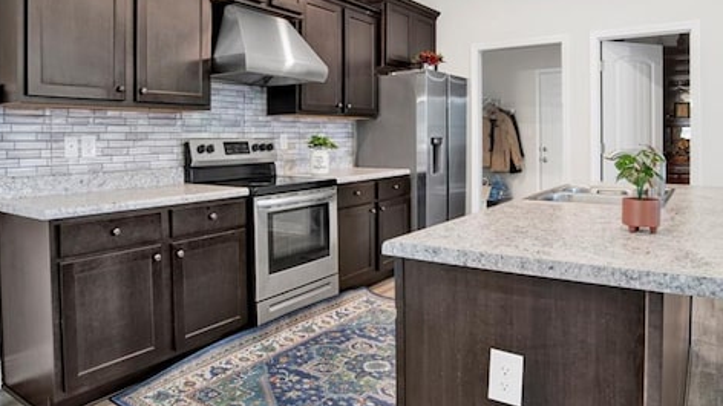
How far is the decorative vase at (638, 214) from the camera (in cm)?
144.3
